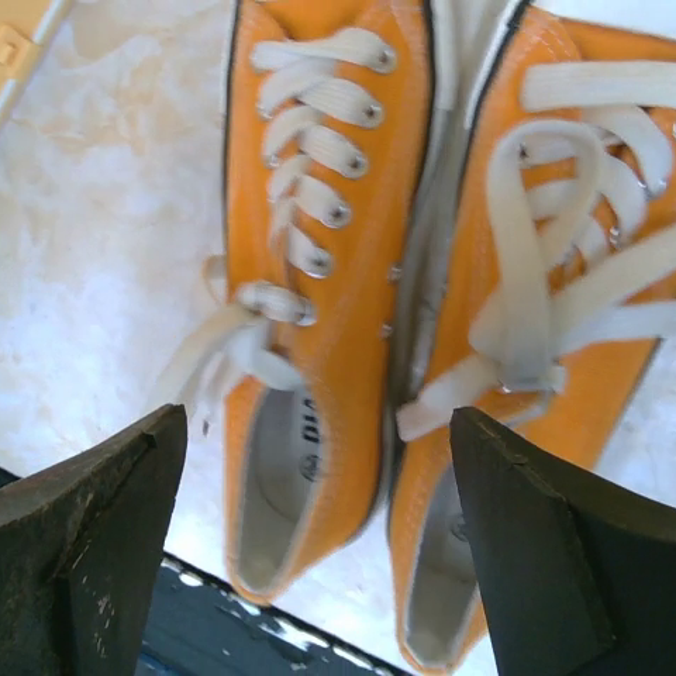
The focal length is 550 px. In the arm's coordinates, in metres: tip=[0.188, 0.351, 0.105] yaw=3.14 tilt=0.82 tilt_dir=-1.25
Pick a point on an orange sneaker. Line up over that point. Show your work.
Orange sneaker: pixel (607, 158)
Spot straight below the gripper: (356, 392)
Error right in the image ≈ 0.072 m
Error up in the image ≈ 0.071 m
Image right, in the arm's axes = (cos(yaw), sin(yaw)) = (cos(3.14), sin(3.14)) = (-1.000, 0.002)
Image up, in the arm's axes = (-sin(yaw), cos(yaw)) = (-0.002, -1.000)
Move = error right × image right + error up × image up = 0.072 × (-1.000, 0.002) + 0.071 × (-0.002, -1.000) = (-0.072, -0.071) m
Goal = tip + move = (0.188, 0.351) + (-0.072, -0.071) = (0.116, 0.280) m
Length of the move = √((-0.072)² + (-0.071)²) = 0.101 m
Lined up before the move (within 0.02 m)? 0.101 ≥ 0.02, so no
